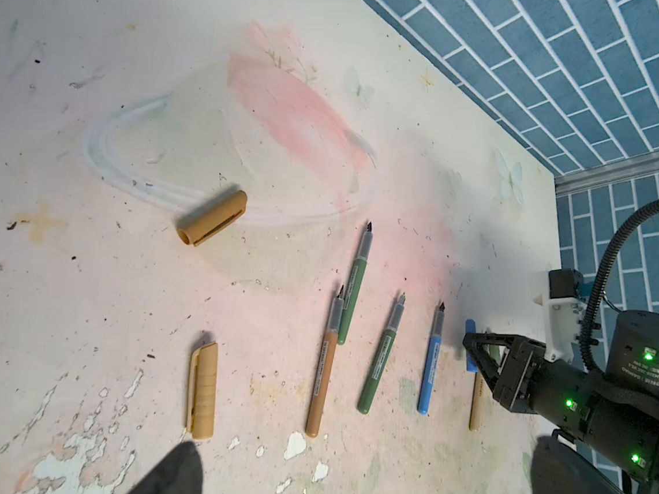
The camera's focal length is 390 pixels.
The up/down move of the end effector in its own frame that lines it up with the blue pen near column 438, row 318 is 21.3 centimeters down.
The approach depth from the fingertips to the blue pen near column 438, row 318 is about 30.1 centimeters.
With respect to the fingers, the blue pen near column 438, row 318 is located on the right.
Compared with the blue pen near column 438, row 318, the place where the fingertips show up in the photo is lower.
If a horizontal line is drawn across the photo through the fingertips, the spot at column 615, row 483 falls below it.
